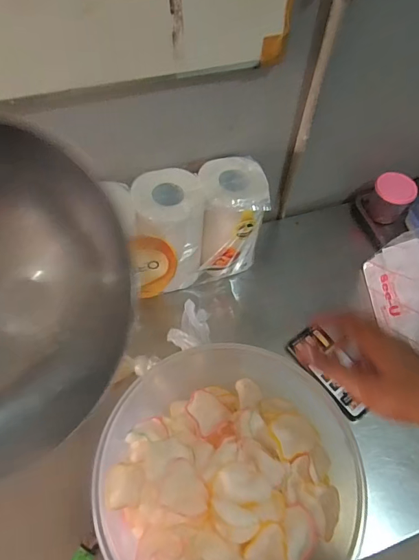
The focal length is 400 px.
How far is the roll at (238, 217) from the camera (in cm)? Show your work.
Opposite edges: (232, 156), (234, 275)
Real size: about 21.0 cm
Size in pixels = sqrt((234 - 232)^2 + (275 - 156)^2) = 119 px
Distance from the camera = focal length * real size / size in pixels = 400 * 21.0 / 119 = 70.6 cm
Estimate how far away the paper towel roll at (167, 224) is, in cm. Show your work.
Opposite edges: (166, 168), (168, 292)
Real size: about 21.2 cm
Size in pixels = sqrt((168 - 166)^2 + (292 - 168)^2) = 124 px
Distance from the camera = focal length * real size / size in pixels = 400 * 21.2 / 124 = 68.4 cm
